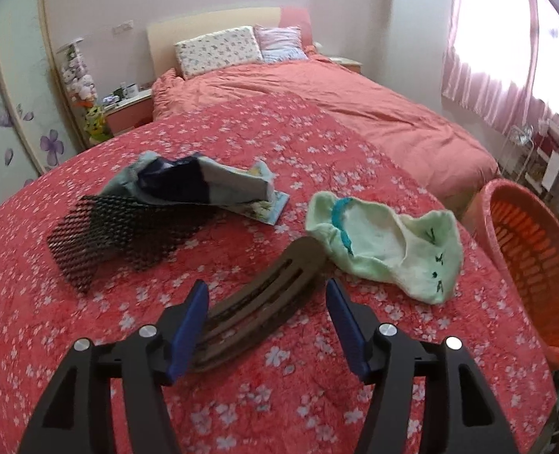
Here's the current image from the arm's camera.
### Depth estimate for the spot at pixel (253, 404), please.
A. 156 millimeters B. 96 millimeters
B

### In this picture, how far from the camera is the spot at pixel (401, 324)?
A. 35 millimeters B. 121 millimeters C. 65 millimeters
B

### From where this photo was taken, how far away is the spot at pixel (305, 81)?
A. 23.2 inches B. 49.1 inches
B

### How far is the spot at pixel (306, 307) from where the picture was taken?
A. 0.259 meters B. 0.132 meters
B

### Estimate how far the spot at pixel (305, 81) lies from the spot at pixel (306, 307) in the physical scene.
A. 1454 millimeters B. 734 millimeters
A

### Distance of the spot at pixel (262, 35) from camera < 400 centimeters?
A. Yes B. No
A

